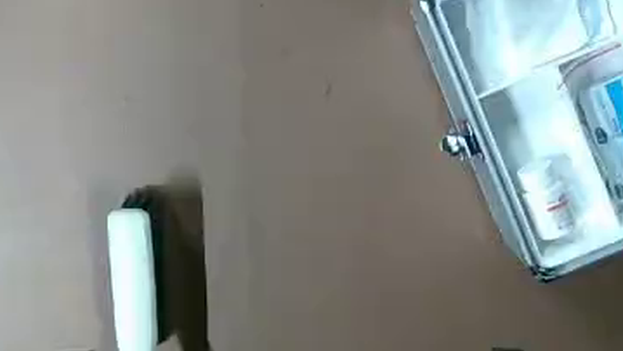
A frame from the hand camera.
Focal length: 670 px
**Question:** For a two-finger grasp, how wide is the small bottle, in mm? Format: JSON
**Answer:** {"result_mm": 34}

